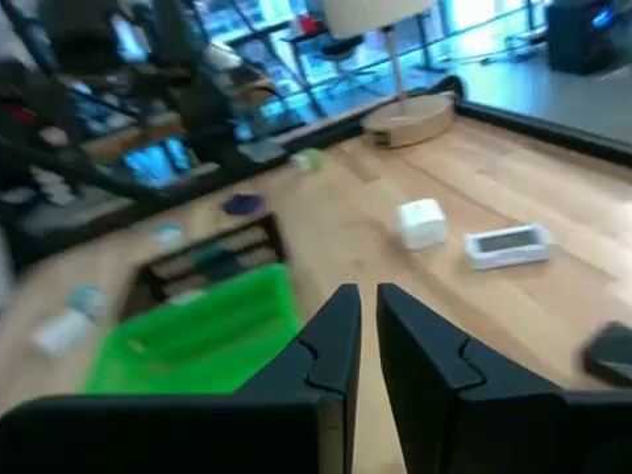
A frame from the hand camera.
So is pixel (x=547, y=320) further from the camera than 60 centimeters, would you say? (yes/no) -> No.
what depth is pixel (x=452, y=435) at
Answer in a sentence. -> By my estimate, pixel (x=452, y=435) is 6.0 centimeters from the camera.
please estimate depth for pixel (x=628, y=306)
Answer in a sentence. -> Measured from the camera, pixel (x=628, y=306) is 27.0 centimeters away.
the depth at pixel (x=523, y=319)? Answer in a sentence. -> Pixel (x=523, y=319) has a depth from the camera of 29.1 centimeters.
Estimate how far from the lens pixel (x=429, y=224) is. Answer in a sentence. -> From the lens, pixel (x=429, y=224) is about 38.8 centimeters away.
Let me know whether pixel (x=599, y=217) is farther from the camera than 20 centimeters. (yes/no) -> Yes.
